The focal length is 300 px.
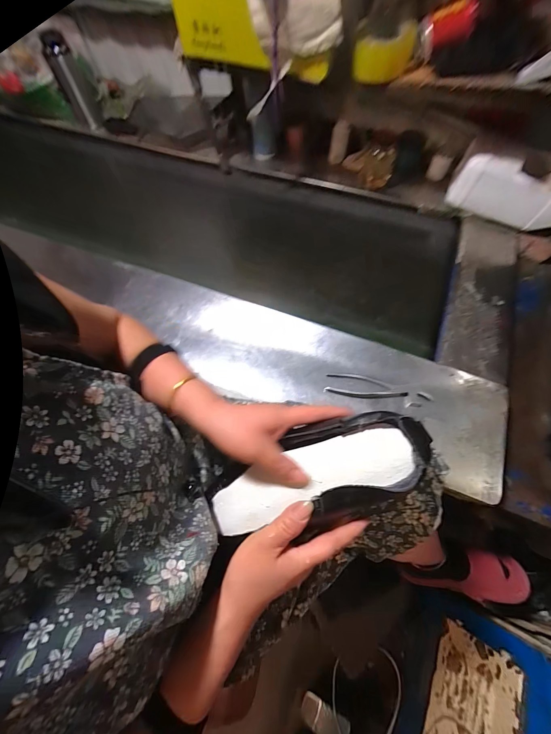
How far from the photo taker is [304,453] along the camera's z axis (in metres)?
0.316

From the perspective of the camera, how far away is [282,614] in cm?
37.0

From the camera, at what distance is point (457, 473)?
0.502 meters

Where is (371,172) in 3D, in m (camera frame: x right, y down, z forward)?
(0.278, -0.566, 0.864)

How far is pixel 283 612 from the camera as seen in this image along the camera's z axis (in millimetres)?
374

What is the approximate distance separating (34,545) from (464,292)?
0.813 metres

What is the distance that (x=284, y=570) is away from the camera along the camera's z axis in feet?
0.924

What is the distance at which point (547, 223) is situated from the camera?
2.426ft

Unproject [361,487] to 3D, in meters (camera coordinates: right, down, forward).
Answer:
(0.082, 0.115, 0.283)

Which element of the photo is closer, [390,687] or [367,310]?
[367,310]

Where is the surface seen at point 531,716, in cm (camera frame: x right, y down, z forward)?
(44.0, 60.0, 51.0)

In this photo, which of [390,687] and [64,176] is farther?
[64,176]

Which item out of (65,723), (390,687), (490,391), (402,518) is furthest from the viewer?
(390,687)

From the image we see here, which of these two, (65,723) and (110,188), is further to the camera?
(110,188)

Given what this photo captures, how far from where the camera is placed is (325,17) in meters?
0.534

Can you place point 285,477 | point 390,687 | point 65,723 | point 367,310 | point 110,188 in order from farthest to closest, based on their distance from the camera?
point 110,188, point 390,687, point 367,310, point 285,477, point 65,723

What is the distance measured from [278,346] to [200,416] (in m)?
0.323

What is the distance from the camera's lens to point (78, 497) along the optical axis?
0.659 ft

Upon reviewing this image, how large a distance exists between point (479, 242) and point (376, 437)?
29.64 inches

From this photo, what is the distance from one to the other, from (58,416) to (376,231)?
88.9cm

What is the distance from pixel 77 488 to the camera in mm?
201

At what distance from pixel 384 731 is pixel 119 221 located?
2.016m

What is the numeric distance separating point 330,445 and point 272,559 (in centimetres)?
12.1
